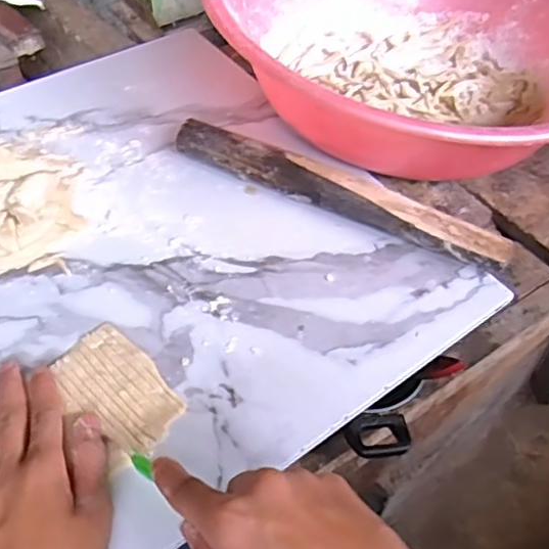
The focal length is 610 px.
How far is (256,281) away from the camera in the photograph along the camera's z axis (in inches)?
18.99

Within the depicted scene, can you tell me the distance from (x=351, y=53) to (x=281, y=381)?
1.383 feet

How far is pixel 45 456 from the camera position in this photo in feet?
1.19

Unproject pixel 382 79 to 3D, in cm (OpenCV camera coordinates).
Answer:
(11.4, -20.5, 62.3)

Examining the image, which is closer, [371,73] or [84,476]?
[84,476]

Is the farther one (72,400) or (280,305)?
(280,305)

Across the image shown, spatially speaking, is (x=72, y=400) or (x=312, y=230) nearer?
(x=72, y=400)

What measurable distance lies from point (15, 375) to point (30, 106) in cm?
32.5

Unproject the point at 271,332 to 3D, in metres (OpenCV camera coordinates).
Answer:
(-0.002, 0.043, 0.454)

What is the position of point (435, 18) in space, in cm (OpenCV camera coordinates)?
(19.8, -31.5, 72.6)

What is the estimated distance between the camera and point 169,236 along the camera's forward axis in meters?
0.51

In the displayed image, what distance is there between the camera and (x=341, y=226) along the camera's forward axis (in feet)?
1.72

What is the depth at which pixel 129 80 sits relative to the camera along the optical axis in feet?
2.14

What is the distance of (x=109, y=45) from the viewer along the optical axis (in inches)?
43.35

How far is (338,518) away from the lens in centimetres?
28.3

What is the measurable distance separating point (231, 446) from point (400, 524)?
2.947 ft

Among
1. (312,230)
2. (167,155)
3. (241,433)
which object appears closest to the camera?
(241,433)

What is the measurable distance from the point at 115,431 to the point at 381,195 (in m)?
0.28

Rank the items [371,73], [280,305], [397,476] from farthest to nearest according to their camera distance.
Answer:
[397,476], [371,73], [280,305]

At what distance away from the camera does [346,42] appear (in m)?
0.69

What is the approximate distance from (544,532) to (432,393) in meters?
0.60

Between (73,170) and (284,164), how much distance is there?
198 millimetres

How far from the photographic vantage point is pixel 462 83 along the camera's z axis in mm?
642
